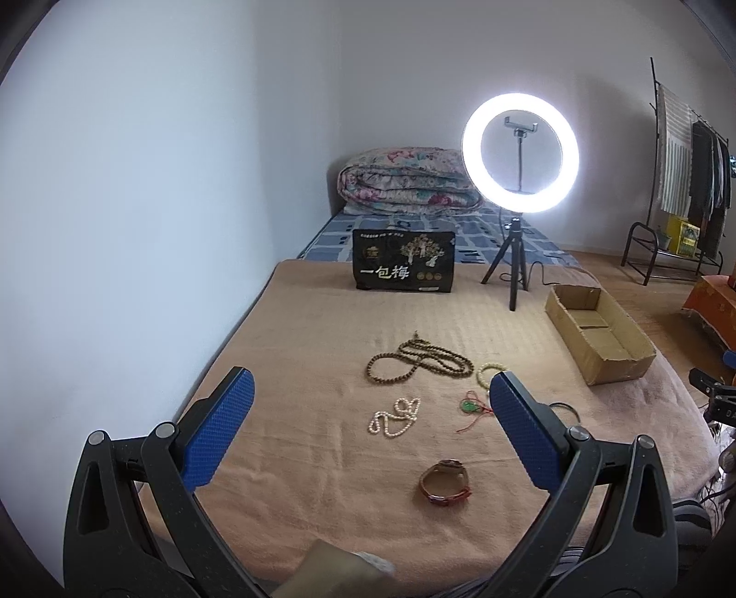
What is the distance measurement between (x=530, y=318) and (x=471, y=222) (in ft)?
2.62

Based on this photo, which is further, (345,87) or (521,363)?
(345,87)

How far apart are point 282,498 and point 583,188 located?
2.34m

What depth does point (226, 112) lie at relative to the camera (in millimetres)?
439

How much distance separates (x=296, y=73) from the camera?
74.0cm

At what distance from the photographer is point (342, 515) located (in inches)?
9.50

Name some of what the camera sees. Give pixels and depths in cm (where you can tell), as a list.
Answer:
- tripod (520, 152): 48.2 cm
- brown bead necklace (417, 358)
- red watch (445, 482): 27.2 cm
- pearl strand (394, 417)
- folded quilt (404, 181): 127.1 cm
- pale bead bracelet (490, 371)

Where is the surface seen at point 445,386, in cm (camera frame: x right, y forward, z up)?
(11.9, 41.1, -14.8)

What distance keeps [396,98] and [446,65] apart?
40.7 centimetres

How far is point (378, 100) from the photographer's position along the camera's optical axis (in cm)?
144.9

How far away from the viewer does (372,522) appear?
0.766ft

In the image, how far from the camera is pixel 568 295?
21.43 inches

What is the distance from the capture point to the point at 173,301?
0.37 m

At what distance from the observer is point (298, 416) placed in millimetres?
369

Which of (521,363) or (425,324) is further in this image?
(425,324)

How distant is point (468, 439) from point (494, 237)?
93.7cm

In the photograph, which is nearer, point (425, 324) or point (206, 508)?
point (206, 508)

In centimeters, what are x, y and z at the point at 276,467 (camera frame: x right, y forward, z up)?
(-11.8, 29.4, -22.4)
